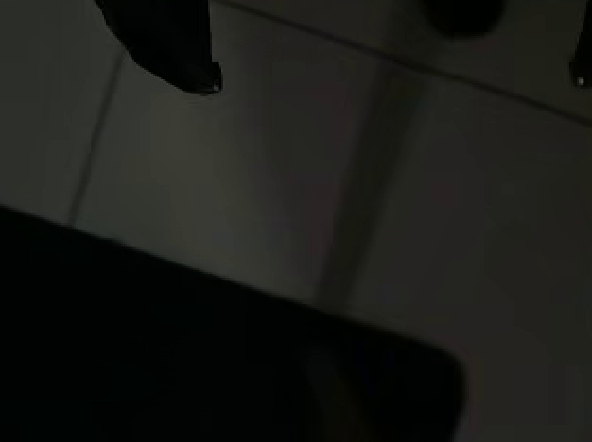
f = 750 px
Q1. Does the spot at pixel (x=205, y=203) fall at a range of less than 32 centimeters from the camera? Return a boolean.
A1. false

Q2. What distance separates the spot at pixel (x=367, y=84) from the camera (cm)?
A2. 64.7 centimeters from the camera.

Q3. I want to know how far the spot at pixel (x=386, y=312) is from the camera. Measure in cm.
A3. The depth is 68.2 centimeters.

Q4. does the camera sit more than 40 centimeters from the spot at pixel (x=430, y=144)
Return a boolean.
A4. true

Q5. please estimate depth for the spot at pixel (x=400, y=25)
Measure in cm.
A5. About 63.4 centimeters from the camera.

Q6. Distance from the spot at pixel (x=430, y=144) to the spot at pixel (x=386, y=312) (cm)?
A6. Close to 15.7 centimeters.

